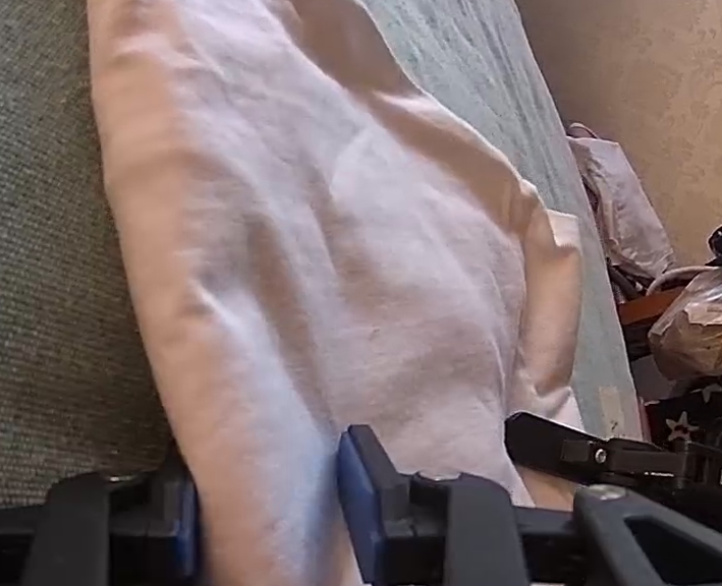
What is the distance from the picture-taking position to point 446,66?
0.408m

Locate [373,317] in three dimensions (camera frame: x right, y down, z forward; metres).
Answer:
(0.003, 0.006, 0.177)

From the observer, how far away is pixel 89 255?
136mm

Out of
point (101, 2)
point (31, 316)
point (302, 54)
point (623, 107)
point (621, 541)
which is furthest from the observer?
point (623, 107)

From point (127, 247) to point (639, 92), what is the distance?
69.05 inches

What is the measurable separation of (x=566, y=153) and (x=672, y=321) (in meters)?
0.485

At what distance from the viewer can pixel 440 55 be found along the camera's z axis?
1.332ft

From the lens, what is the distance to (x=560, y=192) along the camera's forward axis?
584mm

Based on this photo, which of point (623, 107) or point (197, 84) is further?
point (623, 107)

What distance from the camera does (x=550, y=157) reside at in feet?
1.929

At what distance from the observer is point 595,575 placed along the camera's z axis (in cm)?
8.3

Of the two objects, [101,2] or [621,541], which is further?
[101,2]

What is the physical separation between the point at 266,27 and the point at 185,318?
0.096 m

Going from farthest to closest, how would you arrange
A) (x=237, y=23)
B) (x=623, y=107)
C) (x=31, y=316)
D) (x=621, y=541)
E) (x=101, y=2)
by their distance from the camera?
1. (x=623, y=107)
2. (x=237, y=23)
3. (x=101, y=2)
4. (x=31, y=316)
5. (x=621, y=541)

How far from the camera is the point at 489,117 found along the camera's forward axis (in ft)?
1.470

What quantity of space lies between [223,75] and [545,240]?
0.184 m

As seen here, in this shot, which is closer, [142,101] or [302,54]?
[142,101]

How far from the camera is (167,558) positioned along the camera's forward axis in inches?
3.74

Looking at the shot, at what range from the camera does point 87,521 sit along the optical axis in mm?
86

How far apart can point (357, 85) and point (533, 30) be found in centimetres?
177.8

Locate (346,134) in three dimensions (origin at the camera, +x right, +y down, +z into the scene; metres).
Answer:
(-0.004, -0.043, 0.202)

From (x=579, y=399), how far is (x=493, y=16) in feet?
1.143

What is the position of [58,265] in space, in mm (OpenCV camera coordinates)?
(-54, -5, 128)
